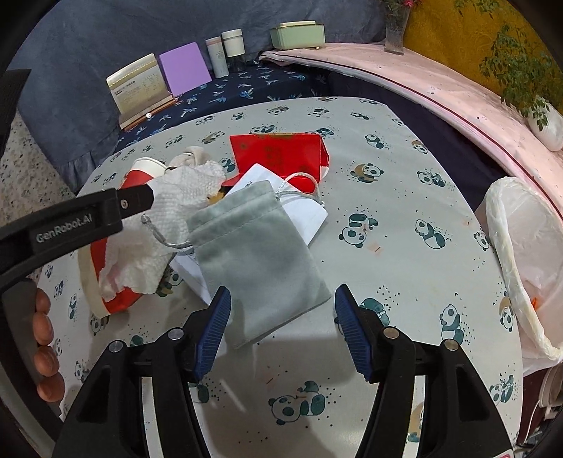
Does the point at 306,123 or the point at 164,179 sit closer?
the point at 164,179

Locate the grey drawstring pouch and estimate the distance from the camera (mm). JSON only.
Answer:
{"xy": [259, 254], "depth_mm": 144}

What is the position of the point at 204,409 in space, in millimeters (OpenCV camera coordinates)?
(-54, 118, 107)

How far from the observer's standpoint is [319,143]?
17.8cm

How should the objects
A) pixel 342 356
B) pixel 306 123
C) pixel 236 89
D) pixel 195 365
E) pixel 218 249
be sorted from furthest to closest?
1. pixel 236 89
2. pixel 306 123
3. pixel 218 249
4. pixel 342 356
5. pixel 195 365

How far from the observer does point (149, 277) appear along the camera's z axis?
13.6 cm

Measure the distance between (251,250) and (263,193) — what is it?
4.1cm

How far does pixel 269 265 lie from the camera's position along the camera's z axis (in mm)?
142

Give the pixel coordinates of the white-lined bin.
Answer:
[521, 247]

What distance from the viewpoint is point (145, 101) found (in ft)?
1.88

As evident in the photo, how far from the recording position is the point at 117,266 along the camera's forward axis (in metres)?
0.13

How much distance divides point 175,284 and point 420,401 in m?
0.21

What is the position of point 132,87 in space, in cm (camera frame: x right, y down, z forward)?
(-56.3, -56.0, 52.3)

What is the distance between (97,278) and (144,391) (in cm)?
10.3

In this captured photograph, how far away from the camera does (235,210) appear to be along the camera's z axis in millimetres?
146

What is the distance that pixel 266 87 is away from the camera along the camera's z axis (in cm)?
52.7

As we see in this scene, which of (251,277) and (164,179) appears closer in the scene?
(251,277)

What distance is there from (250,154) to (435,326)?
0.22m

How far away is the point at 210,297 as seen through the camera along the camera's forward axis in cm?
14.3
